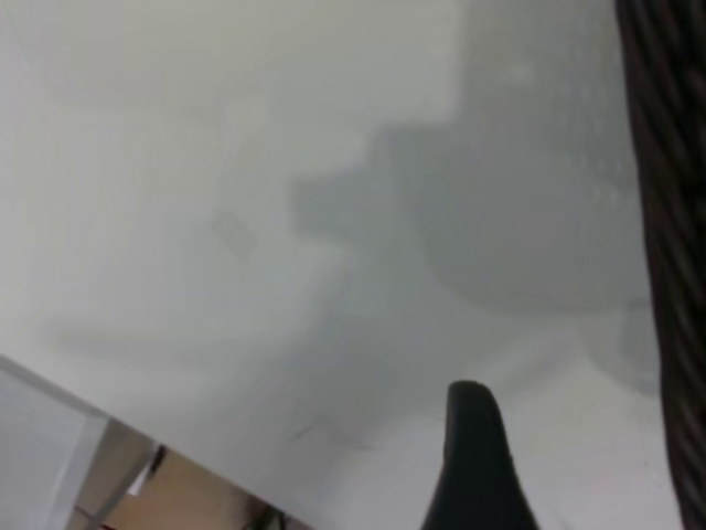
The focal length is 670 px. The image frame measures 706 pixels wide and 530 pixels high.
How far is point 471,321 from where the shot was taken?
0.247 m

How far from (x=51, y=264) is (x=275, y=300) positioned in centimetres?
8.8

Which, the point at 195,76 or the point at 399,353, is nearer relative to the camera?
the point at 195,76

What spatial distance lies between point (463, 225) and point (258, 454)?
0.125 m

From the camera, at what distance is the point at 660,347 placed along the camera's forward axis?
0.786 ft

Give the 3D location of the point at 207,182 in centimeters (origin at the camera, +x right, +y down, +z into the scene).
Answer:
(-5.5, -3.3, 24.5)

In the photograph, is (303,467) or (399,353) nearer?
(399,353)

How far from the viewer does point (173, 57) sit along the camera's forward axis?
9.20 inches

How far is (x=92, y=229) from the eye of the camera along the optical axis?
0.256 m

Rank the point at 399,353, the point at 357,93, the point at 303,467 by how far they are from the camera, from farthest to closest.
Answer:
the point at 303,467
the point at 399,353
the point at 357,93

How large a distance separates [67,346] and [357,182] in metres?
0.136

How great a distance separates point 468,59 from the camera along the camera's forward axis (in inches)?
8.69

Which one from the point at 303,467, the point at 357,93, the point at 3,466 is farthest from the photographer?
the point at 3,466

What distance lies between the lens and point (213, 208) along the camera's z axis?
247mm

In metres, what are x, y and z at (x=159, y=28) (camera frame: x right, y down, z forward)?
(-0.068, -0.083, 0.232)

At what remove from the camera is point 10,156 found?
0.828 ft

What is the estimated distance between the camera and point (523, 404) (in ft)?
0.834

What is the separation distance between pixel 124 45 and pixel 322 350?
129 mm

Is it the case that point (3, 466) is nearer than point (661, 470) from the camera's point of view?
No

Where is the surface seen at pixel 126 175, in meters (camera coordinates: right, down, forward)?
(-0.085, -0.036, 0.248)

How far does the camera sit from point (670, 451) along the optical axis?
25.0 centimetres

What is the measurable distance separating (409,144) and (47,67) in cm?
13.1

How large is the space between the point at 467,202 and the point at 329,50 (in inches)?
2.73
